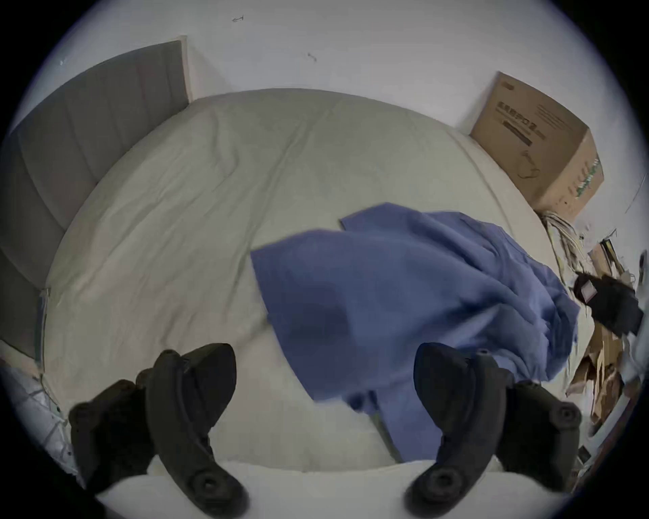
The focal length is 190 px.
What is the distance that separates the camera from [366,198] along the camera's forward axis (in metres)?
0.247

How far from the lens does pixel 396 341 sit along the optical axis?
0.471ft

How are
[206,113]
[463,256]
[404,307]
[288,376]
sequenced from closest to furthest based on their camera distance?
[288,376]
[404,307]
[463,256]
[206,113]

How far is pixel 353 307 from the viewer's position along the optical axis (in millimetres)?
153

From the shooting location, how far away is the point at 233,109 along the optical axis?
416mm

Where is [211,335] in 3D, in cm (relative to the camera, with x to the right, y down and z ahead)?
(-9.6, 6.4, 13.7)

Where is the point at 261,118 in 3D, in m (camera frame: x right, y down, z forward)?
(-0.155, -0.347, 0.371)

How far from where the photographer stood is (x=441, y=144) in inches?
18.18

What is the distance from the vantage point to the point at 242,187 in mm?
230

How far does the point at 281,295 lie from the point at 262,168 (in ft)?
0.654

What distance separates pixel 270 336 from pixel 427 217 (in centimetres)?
22.4

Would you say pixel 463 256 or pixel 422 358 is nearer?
pixel 422 358

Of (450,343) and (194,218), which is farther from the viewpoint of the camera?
(194,218)

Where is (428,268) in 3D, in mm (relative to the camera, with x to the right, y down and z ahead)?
(101, 8, 171)

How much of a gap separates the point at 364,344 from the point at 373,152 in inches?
13.23

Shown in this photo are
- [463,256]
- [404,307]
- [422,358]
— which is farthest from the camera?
[463,256]

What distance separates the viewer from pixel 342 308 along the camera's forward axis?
0.500 feet

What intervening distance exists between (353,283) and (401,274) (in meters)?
0.047

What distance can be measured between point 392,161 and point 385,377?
1.144ft

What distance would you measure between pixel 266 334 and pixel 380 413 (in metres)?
0.115

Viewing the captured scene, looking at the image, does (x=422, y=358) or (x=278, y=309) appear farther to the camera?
(x=278, y=309)

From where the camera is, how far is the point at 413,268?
171 mm

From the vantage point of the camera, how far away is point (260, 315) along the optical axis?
6.04 inches
